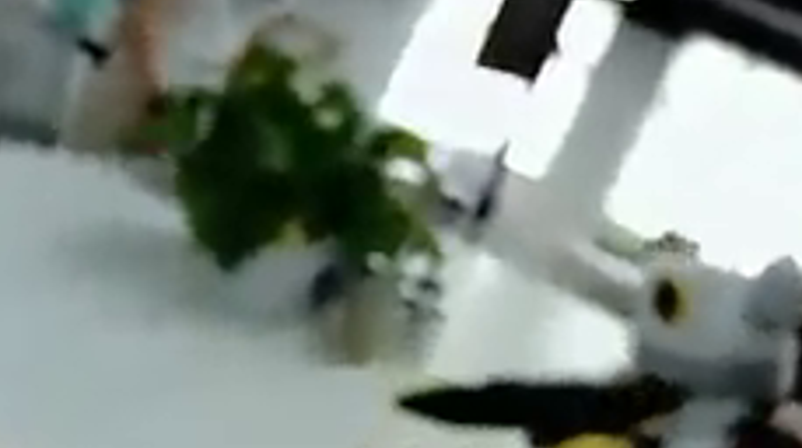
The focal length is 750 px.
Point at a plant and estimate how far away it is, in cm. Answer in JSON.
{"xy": [278, 159], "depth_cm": 76.8}
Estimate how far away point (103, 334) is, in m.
0.669
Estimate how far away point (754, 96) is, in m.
4.840
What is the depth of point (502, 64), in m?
2.297
